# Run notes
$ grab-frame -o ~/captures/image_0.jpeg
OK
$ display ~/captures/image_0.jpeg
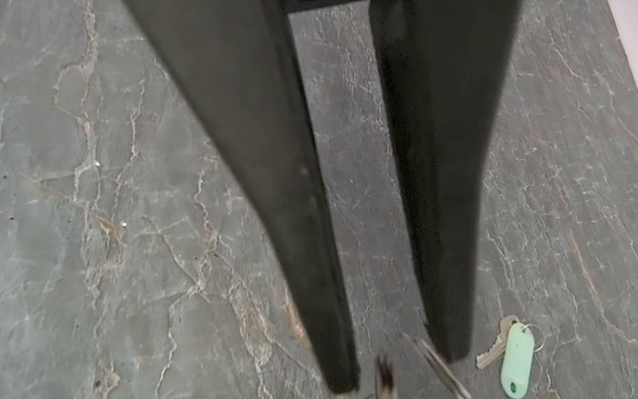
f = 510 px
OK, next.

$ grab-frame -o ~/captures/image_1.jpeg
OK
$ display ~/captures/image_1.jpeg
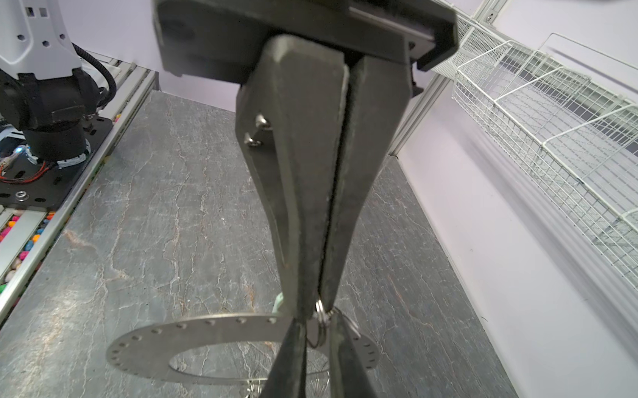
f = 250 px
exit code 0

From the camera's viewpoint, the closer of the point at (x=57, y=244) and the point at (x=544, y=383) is the point at (x=57, y=244).
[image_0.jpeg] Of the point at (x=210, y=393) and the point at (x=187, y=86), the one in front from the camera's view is the point at (x=187, y=86).
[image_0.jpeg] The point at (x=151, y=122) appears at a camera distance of 12.0 inches.
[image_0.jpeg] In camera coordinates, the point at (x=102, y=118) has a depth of 11.6 inches.
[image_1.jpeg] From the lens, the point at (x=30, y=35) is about 10.2 inches away.
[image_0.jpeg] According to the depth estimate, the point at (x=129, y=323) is 10.2 inches from the camera.
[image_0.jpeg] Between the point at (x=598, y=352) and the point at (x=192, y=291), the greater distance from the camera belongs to the point at (x=598, y=352).
